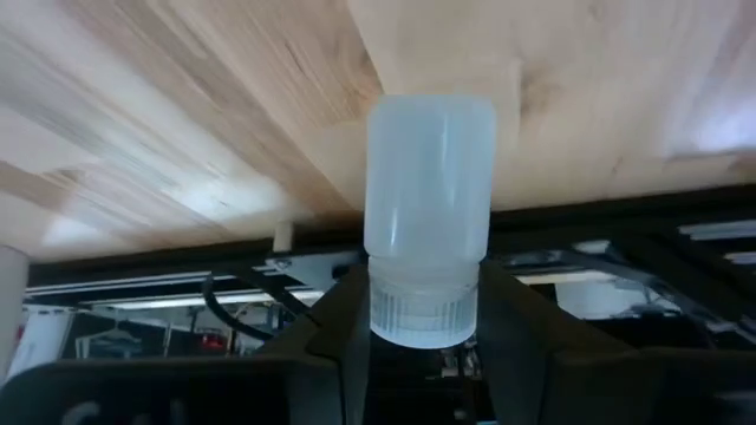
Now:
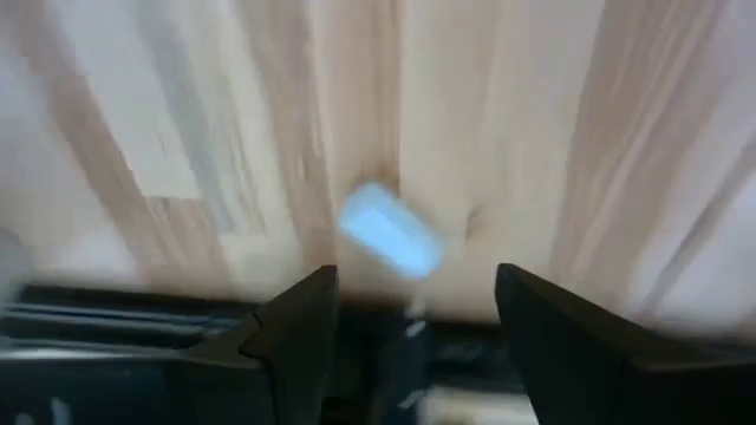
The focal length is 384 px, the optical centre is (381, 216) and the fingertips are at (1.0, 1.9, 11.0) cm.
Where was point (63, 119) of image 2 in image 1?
out of view
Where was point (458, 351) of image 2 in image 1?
[536, 258]
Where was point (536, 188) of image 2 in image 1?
out of view
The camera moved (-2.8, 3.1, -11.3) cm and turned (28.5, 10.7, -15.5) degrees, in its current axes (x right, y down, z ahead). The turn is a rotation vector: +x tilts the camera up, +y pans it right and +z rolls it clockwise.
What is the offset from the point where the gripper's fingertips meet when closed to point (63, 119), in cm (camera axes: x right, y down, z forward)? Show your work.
Same point in image 1: out of view, so can't triangulate
Estimated depth ~ 23.3 cm
Right of the camera ~ -19.6 cm
Down from the camera ~ -6.0 cm
From the fingertips = (right, down, depth) - fingertips = (-19.6, -6.0, 23.3) - (1.0, 1.9, 11.0) = (-20.6, -7.9, 12.3) cm
Between the fingers? no
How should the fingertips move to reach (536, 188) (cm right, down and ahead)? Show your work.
Same point in image 1: out of view, so can't triangulate
Estimated depth ~ 23.0 cm
Right of the camera = (x - centre x) * depth / focal length = (536 - 381) * 23.0 / 384 = 9.3 cm
Down from the camera = (y - centre y) * depth / focal length = (188 - 216) * 23.0 / 384 = -1.7 cm
From the fingertips = (right, down, depth) - fingertips = (9.3, -1.7, 23.0) - (1.0, 1.9, 11.0) = (8.3, -3.6, 12.0) cm
Between the fingers? no
